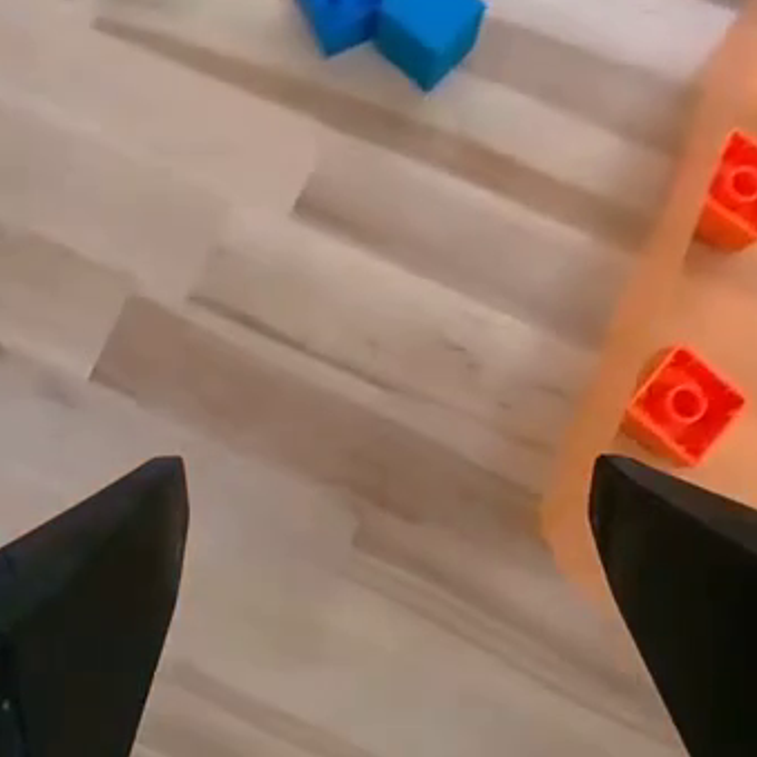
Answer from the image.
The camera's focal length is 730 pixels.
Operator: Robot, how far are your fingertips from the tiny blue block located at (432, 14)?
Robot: 22.1 cm
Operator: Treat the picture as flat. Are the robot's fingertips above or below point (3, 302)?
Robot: below
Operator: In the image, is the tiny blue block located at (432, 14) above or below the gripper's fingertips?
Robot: above
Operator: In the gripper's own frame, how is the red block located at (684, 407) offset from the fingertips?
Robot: right 11.6 cm / down 5.1 cm / forward 14.1 cm
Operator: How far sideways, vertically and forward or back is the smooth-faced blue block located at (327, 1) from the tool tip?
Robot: left 1.2 cm / up 8.8 cm / forward 22.0 cm
